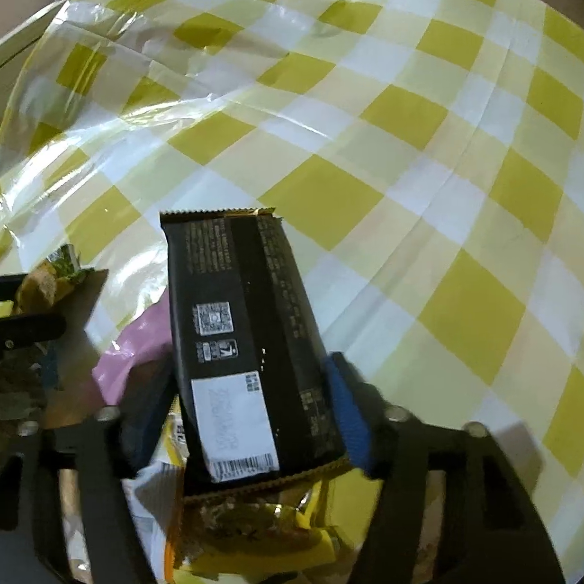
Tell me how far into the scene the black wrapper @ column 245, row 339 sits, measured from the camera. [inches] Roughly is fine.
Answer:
around 4 in
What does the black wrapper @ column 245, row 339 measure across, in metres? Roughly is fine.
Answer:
around 0.06 m
